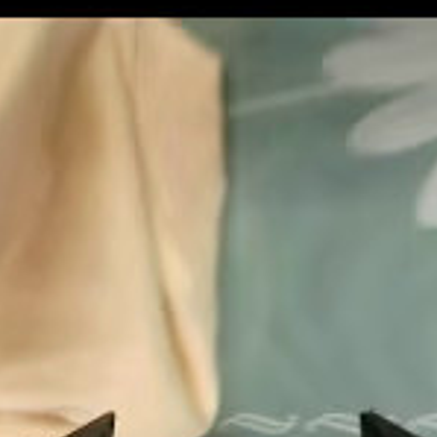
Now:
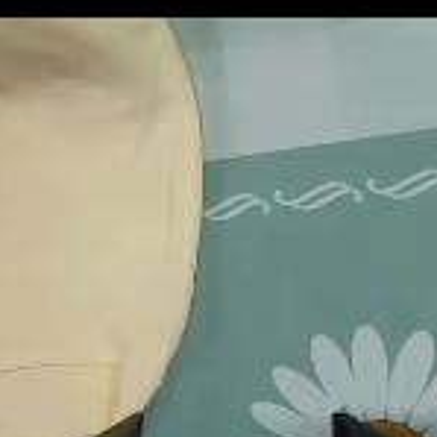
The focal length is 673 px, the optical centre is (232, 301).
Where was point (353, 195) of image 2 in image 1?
out of view
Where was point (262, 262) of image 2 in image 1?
out of view
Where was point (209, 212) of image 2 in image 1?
out of view
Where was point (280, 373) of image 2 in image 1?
out of view
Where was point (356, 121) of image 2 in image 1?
out of view
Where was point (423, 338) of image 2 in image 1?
out of view
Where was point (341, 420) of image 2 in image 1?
on the gripper
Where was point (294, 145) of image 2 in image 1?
out of view
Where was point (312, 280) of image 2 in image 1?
out of view
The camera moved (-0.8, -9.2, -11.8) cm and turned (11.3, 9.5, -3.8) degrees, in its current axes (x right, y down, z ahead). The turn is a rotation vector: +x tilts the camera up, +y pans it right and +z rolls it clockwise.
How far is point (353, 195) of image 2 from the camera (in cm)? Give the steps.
In image 1: out of view, so can't triangulate
Estimated depth ≈ 25.7 cm
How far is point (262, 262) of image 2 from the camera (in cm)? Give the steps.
In image 1: out of view, so can't triangulate
Estimated depth ≈ 27.3 cm
